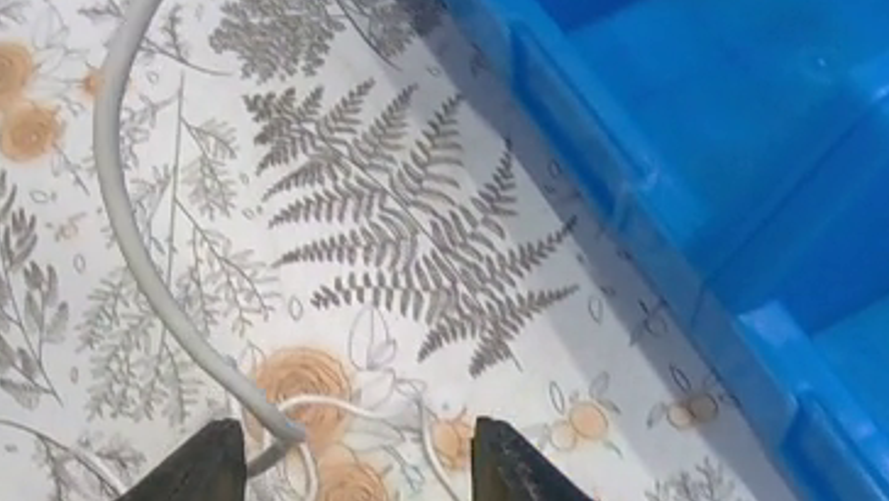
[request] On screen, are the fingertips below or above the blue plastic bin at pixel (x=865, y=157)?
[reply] below
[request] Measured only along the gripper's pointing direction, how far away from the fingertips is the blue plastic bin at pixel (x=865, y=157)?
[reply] about 3.6 inches
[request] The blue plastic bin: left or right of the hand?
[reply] right
